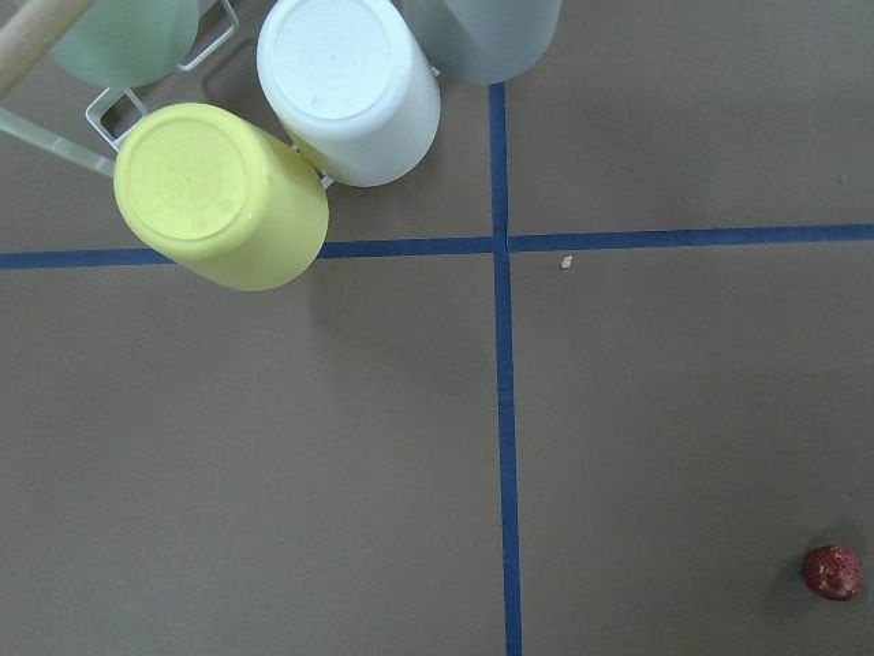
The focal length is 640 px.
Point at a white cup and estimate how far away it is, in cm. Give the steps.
Position in the image: (344, 71)
Opposite edges: (282, 122), (415, 44)
Size in the image = sqrt((415 - 282)^2 + (122 - 44)^2) = 154 px
Physical size: about 5.7 cm
Depth = focal length * physical size / size in the image = 640 * 5.7 / 154 = 23.7 cm
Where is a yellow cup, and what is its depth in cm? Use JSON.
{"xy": [213, 192], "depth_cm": 23.0}
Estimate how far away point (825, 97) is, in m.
0.379
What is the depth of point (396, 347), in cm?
38.6
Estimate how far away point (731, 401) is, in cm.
38.2
